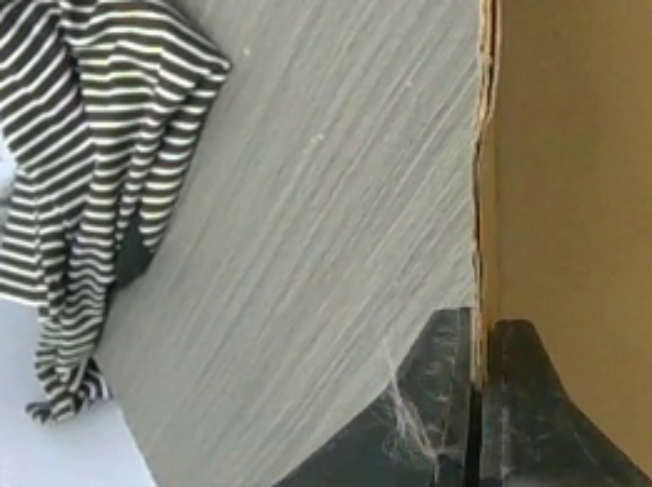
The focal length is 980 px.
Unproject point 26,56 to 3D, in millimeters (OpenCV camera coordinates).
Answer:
(-168, -107, 587)

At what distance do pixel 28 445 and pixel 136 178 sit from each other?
228 mm

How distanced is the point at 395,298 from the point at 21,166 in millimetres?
279

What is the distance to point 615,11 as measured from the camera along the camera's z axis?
0.179 m

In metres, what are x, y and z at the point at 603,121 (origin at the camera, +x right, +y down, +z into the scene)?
(0.053, -0.023, 0.181)

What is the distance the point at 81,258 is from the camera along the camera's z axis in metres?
0.613

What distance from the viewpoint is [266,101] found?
0.507 meters

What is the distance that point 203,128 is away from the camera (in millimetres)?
553

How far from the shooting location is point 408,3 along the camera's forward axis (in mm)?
422

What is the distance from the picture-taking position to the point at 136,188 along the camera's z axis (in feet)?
1.900

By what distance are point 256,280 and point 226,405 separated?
83 mm

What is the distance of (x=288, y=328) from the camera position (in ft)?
1.690

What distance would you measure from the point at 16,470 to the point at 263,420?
0.723 feet

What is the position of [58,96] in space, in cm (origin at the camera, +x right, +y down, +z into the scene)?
(-15.2, -8.6, 59.3)

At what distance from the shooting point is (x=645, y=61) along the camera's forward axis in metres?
0.183

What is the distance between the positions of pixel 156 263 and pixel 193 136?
3.74 inches

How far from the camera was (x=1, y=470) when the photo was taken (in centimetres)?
67.4
